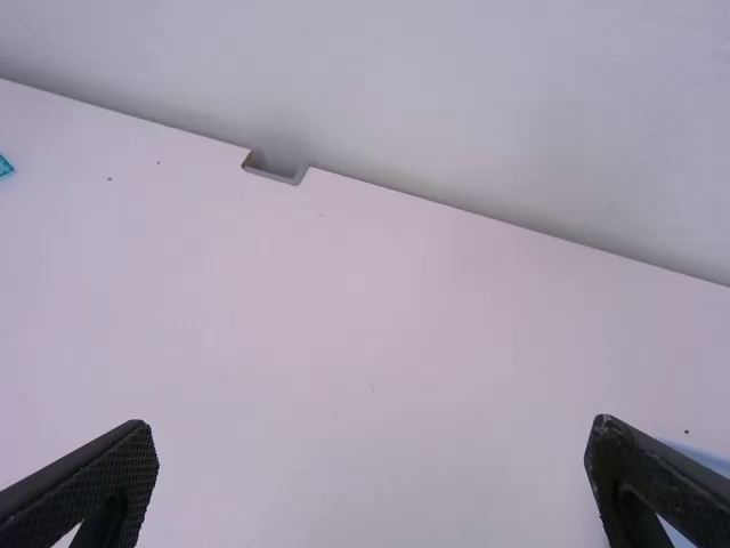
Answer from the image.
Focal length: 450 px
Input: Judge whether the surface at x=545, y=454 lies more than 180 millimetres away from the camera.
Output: Yep.
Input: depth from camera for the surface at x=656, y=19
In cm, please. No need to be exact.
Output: Approx. 30 centimetres.
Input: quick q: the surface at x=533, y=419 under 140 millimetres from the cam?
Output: Nope.
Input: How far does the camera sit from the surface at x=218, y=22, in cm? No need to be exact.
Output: Approx. 40 centimetres.
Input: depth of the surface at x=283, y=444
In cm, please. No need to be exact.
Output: Approx. 32 centimetres.
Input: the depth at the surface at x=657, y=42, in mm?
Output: Approx. 308 millimetres.
